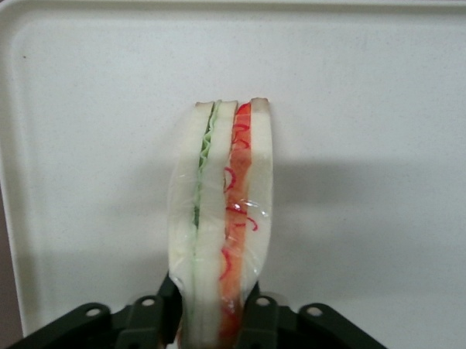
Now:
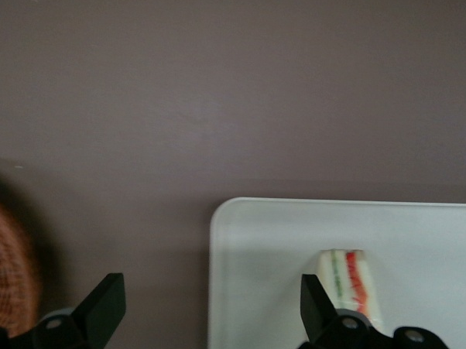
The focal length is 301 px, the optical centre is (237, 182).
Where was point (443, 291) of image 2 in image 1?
[410, 174]
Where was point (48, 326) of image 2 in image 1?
on the gripper
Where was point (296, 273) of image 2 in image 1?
[155, 147]
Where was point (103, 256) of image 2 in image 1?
out of view
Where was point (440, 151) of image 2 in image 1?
out of view
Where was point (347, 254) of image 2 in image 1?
[240, 106]
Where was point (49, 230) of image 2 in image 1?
out of view
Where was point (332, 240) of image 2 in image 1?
[215, 85]
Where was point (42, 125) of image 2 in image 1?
out of view
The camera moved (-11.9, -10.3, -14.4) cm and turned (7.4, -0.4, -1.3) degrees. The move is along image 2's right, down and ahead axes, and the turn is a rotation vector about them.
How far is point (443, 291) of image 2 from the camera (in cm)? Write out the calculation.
Same point in image 1: (410, 174)
Lens distortion: small
Without the rotation = (410, 174) rotated by (-7.4, 0.4, 1.3) degrees = (414, 217)
Disparity in y = 217 - 291 = -74 px
Pixels from centre = 217 - 182 = 35 px
Depth = (focal length * move down - pixels from centre * move ahead) / disparity = (301 * (-10.3) - 35 * (-14.4)) / (-74) = (-3100.3 - (-504)) / (-74) = -2596.3 / (-74) = 35.1 cm
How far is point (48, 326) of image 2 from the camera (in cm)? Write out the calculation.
Same point in image 1: it moves with the camera, so can't triangulate
Estimated depth ≈ 10.1 cm
